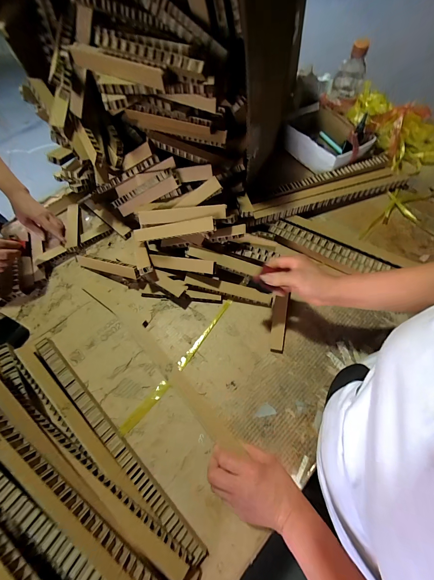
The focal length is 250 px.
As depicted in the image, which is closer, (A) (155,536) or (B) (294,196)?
(A) (155,536)

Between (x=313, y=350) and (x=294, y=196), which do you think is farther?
(x=294, y=196)

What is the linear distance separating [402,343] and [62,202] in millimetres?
844

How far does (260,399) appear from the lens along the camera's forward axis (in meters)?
0.498

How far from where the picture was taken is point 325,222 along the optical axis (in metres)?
0.658

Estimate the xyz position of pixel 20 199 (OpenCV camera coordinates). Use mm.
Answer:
(-471, -216, 601)

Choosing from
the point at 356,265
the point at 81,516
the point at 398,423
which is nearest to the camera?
the point at 398,423

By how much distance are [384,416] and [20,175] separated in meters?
2.497

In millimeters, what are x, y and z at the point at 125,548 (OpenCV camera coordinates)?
(-126, 356, 347)

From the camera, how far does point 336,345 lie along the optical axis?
537 mm

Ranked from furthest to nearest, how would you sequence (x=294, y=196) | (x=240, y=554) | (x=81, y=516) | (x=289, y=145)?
(x=289, y=145), (x=294, y=196), (x=240, y=554), (x=81, y=516)

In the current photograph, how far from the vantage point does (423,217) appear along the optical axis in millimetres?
662

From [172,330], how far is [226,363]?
0.141 m

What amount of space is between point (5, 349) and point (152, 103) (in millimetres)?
584

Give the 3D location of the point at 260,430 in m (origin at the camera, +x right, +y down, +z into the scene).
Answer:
(0.083, 0.265, 0.477)

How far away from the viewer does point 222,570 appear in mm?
398

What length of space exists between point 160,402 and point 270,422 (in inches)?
8.55

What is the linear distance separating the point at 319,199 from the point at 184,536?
0.742 metres

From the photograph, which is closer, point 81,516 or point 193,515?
point 81,516

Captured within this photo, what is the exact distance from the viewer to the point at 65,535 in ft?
1.121

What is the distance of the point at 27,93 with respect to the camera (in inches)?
20.92

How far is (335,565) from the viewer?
28.6 centimetres

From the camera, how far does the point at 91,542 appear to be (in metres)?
0.330
